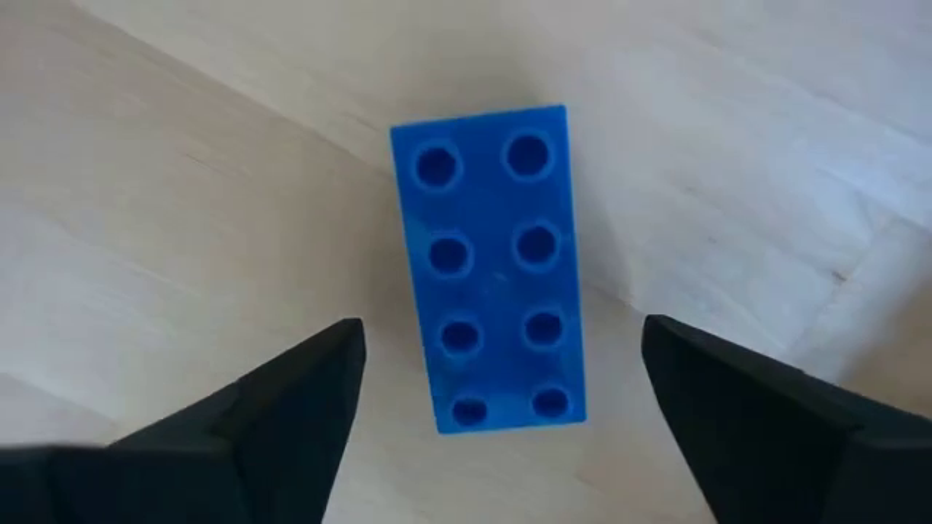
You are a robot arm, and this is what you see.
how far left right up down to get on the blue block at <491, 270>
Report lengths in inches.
0.2 inches left, then 0.9 inches up
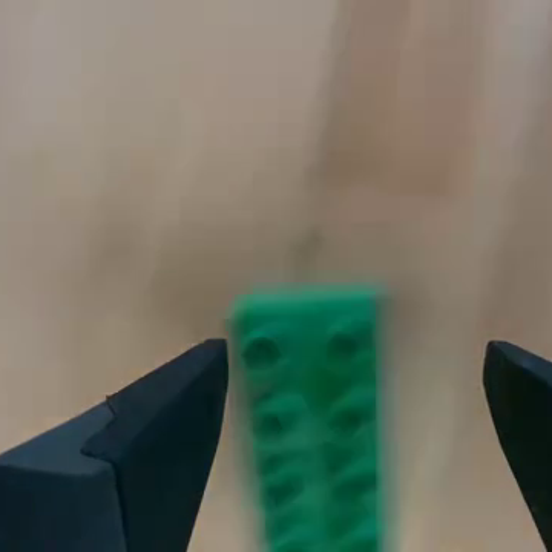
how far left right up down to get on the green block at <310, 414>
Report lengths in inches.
0.4 inches left, then 0.6 inches down
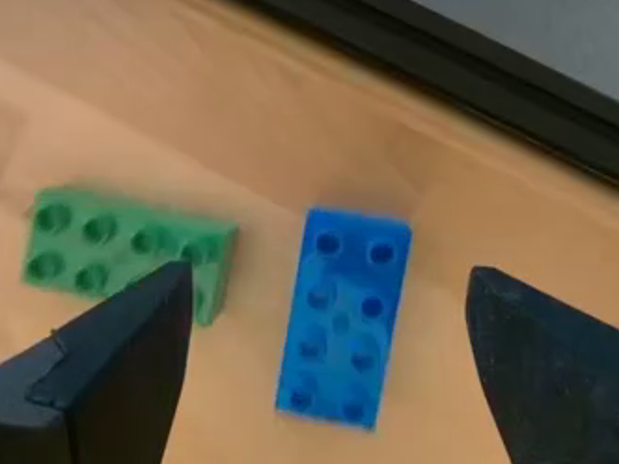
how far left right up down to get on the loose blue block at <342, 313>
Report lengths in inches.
0.4 inches right, then 2.1 inches down
